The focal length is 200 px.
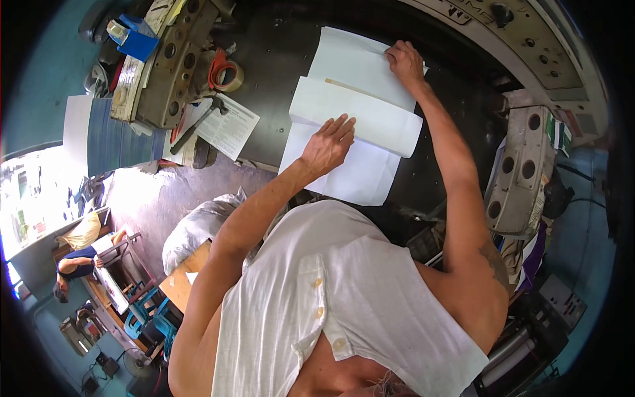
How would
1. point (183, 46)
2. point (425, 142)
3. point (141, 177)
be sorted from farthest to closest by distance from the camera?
point (141, 177), point (425, 142), point (183, 46)

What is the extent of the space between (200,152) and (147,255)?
2322mm

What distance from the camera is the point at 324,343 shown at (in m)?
0.155

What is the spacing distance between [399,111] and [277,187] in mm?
344

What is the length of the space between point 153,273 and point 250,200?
2.452m

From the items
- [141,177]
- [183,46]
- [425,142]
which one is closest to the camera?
[183,46]

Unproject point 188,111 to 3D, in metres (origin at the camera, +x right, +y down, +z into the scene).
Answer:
(-0.408, -0.270, 0.551)

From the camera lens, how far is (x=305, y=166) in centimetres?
42.8

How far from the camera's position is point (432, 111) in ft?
1.197

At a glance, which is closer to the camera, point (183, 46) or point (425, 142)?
point (183, 46)

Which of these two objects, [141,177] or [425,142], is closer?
[425,142]

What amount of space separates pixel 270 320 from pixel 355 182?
0.456 m

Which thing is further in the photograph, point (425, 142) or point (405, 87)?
point (425, 142)

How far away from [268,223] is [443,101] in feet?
1.983

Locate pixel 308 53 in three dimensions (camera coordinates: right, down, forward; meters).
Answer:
(-0.006, -0.402, 0.489)

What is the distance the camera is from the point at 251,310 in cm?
19.6

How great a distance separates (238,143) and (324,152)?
0.958ft

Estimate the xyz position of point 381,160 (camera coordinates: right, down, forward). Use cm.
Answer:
(19.7, -9.0, 53.9)

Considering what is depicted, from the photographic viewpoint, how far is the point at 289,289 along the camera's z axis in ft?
0.713

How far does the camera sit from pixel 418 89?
14.97 inches

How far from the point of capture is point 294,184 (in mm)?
416

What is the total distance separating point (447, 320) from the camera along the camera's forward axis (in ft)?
0.457

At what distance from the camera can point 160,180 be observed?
1.615 meters
